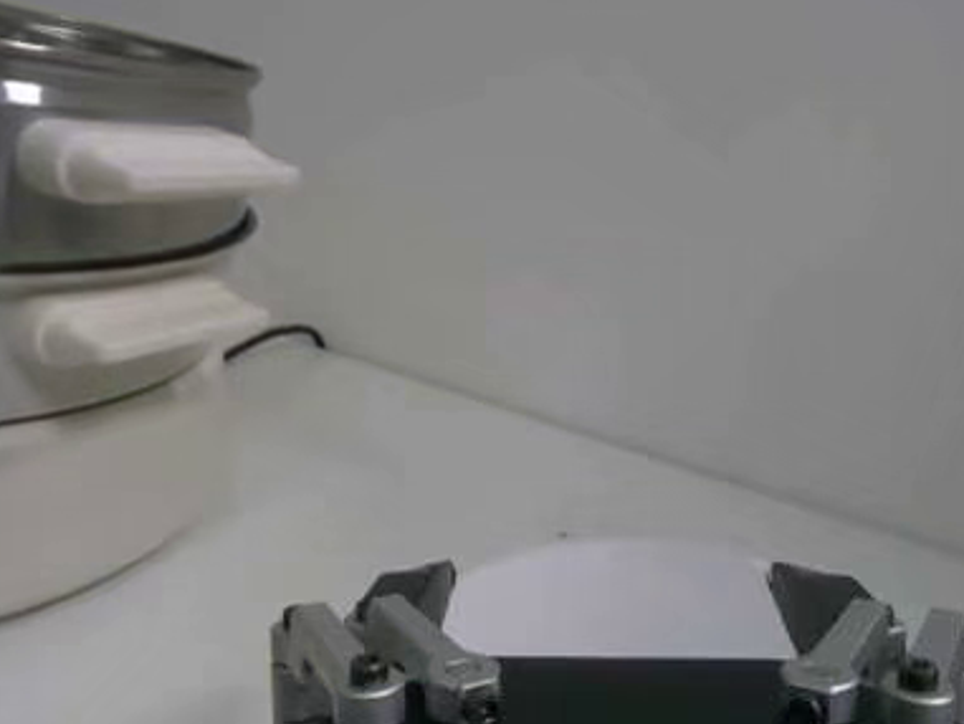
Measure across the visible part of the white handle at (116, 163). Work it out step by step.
Real size ≈ 9.3 cm
Edge pixels: (17, 158), (298, 173)
Apparent size = sqrt((298 - 17)^2 + (173 - 158)^2) = 281 px
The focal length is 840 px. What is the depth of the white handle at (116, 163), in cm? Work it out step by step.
Distance from the camera = focal length * real size / apparent size = 840 * 9.3 / 281 = 27.8 cm
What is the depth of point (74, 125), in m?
0.269
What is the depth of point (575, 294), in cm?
60.8
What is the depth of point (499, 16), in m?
0.576
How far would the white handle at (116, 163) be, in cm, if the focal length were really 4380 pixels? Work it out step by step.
Distance from the camera = focal length * real size / apparent size = 4380 * 9.3 / 281 = 145.0 cm
